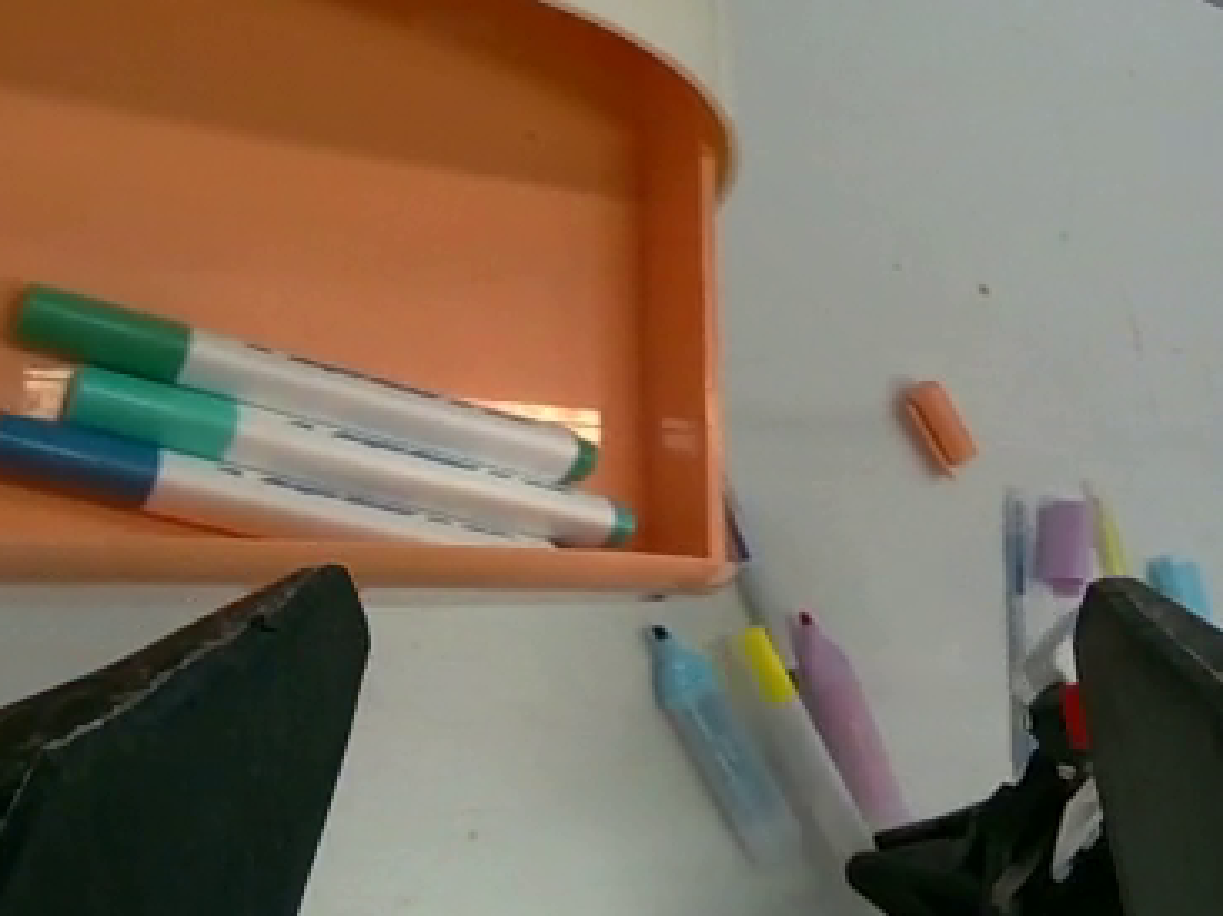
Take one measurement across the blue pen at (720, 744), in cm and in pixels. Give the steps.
True size: about 10.9 cm
Opposite edges: (652, 626), (786, 858)
Size in the image = sqrt((786 - 652)^2 + (858 - 626)^2) = 268 px
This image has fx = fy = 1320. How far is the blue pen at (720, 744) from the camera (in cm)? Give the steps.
Distance = focal length * true size / size in the image = 1320 * 10.9 / 268 = 53.7 cm
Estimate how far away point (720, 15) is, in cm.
30.4
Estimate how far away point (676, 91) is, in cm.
31.7
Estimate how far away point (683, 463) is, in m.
0.310
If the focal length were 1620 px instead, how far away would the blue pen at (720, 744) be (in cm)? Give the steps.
Distance = focal length * true size / size in the image = 1620 * 10.9 / 268 = 65.9 cm
